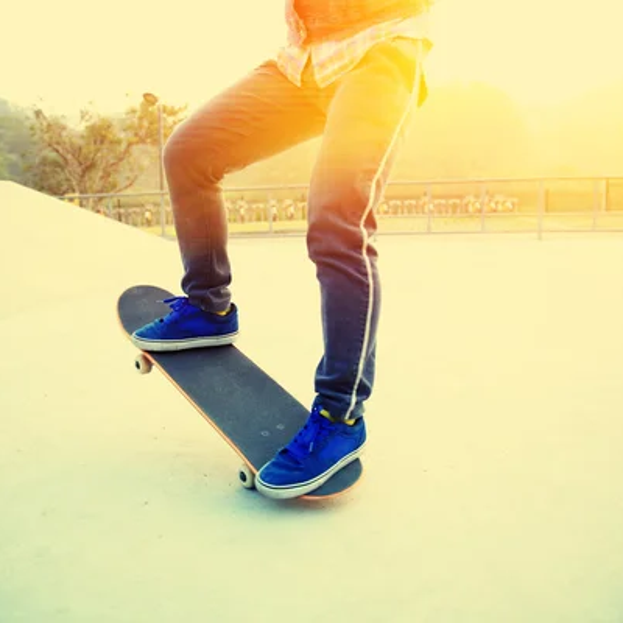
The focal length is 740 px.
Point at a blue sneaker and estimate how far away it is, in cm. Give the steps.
Position in the image: (312, 457)
Edge pixels: (262, 492), (362, 419)
Apparent span = √((362 - 262)² + (492 - 419)²) = 124 px
Physical span ≈ 24.8 cm
Depth = focal length · physical span / apparent span = 740 · 24.8 / 124 = 148.0 cm
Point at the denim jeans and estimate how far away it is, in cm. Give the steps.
Position in the image: (329, 201)
Edge pixels: (307, 67), (335, 416)
Apparent span = √((335 - 307)² + (416 - 67)²) = 350 px
Physical span ≈ 72.7 cm
Depth = focal length · physical span / apparent span = 740 · 72.7 / 350 = 153.7 cm
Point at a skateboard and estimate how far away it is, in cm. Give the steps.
Position in the image: (229, 394)
Edge pixels: (120, 295), (341, 491)
Apparent span = √((341 - 120)² + (491 - 295)²) = 295 px
Physical span ≈ 68.5 cm
Depth = focal length · physical span / apparent span = 740 · 68.5 / 295 = 171.8 cm
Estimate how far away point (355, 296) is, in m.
1.487
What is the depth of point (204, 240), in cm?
180.7
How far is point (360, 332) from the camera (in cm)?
149.2
